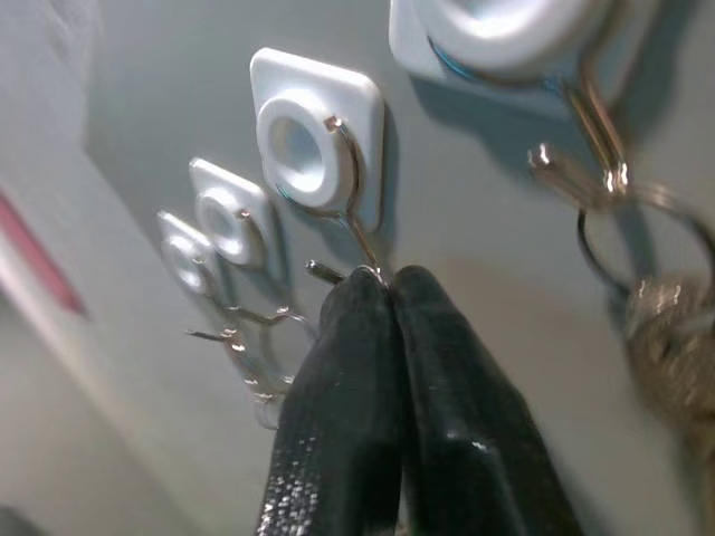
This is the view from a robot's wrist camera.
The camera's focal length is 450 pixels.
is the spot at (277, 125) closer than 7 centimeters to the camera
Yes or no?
No
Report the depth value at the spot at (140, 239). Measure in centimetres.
27.2 centimeters
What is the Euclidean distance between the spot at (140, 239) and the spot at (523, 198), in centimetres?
24.5 centimeters
